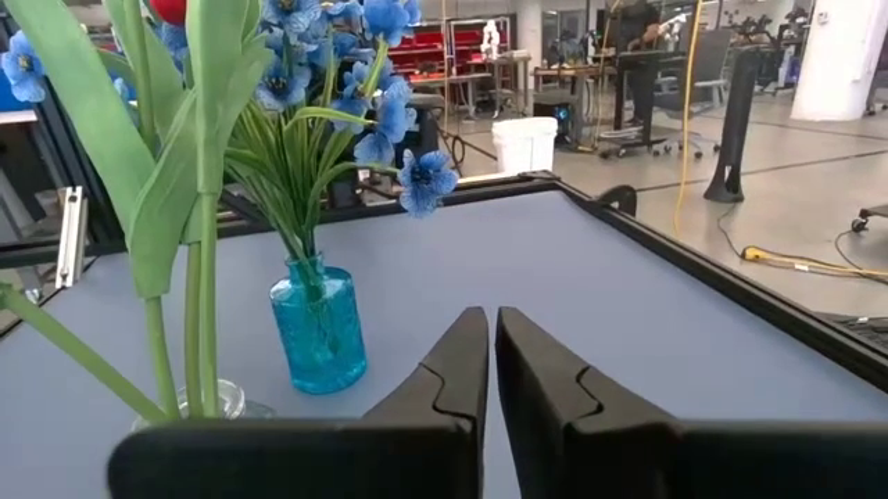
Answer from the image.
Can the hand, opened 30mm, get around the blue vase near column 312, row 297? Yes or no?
no
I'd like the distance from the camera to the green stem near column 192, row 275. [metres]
0.162
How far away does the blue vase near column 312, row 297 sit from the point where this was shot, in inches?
13.0
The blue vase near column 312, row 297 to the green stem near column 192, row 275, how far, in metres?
0.171
